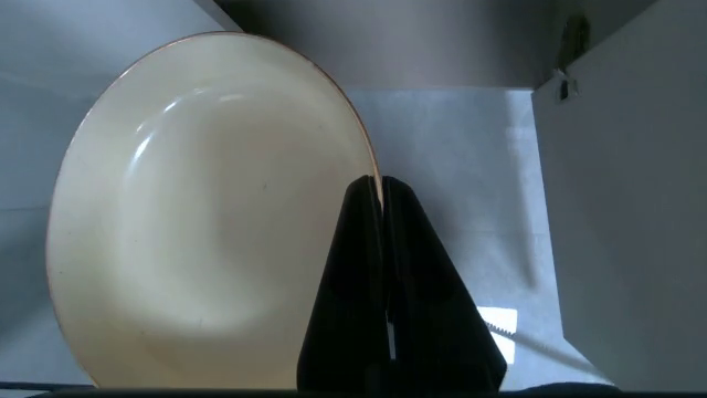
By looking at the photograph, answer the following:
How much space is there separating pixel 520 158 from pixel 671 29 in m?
0.410

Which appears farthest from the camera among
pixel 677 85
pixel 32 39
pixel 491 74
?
pixel 491 74

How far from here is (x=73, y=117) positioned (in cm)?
67.2

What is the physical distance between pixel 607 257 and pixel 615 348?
0.113 meters

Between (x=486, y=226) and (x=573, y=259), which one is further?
(x=486, y=226)

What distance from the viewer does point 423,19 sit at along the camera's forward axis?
0.601 metres

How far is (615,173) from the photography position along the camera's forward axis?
1.283 ft

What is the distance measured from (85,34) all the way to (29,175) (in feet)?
1.150

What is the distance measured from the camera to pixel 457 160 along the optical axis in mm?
717

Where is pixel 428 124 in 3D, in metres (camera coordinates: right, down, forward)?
(0.151, -0.147, 0.720)

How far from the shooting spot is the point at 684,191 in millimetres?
299

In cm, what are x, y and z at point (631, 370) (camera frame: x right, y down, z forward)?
(31.7, 19.6, 40.6)

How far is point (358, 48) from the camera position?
0.624 metres

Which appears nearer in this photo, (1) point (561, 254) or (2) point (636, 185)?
(2) point (636, 185)

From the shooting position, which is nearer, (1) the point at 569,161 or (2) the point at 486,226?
(1) the point at 569,161

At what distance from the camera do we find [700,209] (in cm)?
28.6

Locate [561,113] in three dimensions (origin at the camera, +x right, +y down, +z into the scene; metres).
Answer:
(0.291, -0.118, 0.498)

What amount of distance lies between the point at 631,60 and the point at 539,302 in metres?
0.529

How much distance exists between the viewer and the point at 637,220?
363 mm

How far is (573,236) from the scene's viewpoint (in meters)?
0.501

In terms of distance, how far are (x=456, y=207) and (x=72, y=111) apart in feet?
2.484

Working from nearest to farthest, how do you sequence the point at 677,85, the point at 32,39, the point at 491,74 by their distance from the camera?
the point at 677,85 → the point at 32,39 → the point at 491,74
